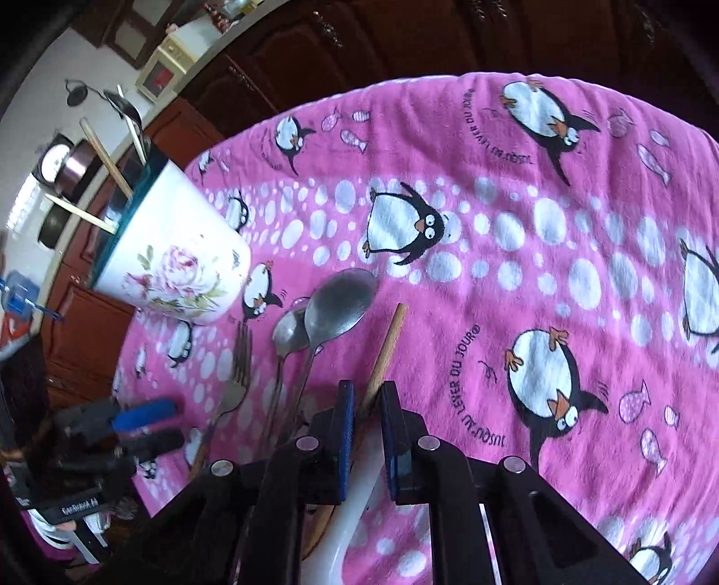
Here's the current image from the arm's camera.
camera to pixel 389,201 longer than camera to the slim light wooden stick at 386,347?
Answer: yes
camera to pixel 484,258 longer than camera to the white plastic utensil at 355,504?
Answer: yes
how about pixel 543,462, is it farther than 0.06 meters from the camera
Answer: yes
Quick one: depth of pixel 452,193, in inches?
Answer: 5.5 inches
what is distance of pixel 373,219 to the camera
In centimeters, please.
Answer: 16.6 centimeters
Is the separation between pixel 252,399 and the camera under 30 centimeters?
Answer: yes
